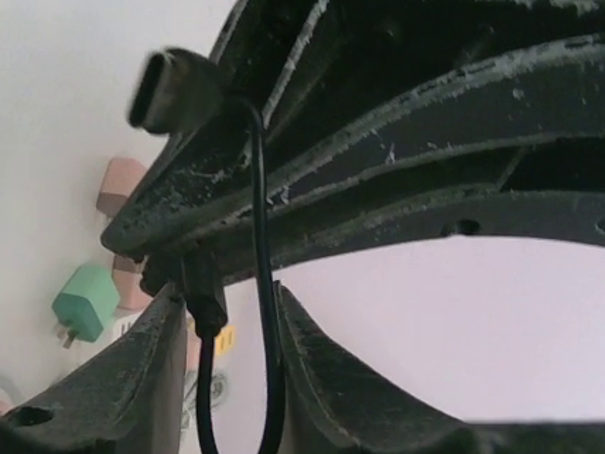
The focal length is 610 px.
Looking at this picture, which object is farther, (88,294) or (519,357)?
(519,357)

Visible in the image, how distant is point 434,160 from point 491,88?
21 millimetres

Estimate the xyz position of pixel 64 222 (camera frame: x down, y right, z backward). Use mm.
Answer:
(-3, -177, -436)

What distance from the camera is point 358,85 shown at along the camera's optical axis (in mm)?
143

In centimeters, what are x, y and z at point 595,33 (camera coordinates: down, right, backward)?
(-3.5, 5.2, -11.4)

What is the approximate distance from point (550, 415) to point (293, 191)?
2.149 ft

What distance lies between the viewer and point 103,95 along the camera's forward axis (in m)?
0.460

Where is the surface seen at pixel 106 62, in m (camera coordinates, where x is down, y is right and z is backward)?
(-0.128, -0.153, -0.460)

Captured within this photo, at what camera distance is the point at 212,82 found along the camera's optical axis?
15.0 centimetres

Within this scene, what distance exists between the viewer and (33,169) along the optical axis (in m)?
0.397

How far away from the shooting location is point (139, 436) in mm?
62

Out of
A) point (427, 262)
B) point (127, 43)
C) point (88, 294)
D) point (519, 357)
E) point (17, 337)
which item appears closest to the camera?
point (17, 337)

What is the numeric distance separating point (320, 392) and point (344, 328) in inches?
27.13

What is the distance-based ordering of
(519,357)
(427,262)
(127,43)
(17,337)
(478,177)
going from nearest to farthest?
(478,177) < (17,337) < (127,43) < (519,357) < (427,262)

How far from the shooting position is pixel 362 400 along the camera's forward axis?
8.1 centimetres

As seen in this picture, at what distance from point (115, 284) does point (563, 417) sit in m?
0.500

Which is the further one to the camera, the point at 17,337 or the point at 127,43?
the point at 127,43

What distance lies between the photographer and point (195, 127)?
0.498 feet

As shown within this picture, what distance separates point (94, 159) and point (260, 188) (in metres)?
0.365

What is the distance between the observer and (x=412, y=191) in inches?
5.73

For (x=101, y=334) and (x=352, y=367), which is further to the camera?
(x=101, y=334)

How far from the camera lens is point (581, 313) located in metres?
0.713

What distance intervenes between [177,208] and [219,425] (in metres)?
0.675
